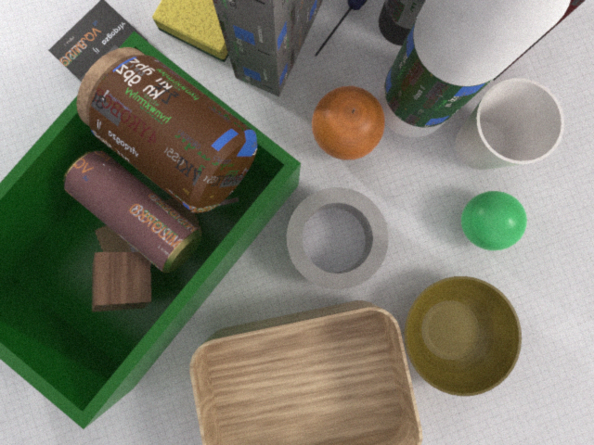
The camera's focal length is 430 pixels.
(1) What margin of depth does the cup at <511, 126> have over the can at <132, 209>, in centimetres? Round it.
Solution: About 10 cm.
(2) What margin of depth does pixel <46, 53> have over pixel <357, 309>, in centimetres? Round it.
Solution: About 9 cm.
(3) How far away does the bowl at <462, 336> sit from the point where this was shot, in centimetres? Round it.
Solution: About 50 cm.
(4) depth from camera for pixel <84, 302>
Report lengths in centimetres. Round it.
Solution: About 50 cm.
(5) Give the depth of pixel <248, 179> relative to the camera. Report lengths in centimetres. Round it.
Solution: About 51 cm.
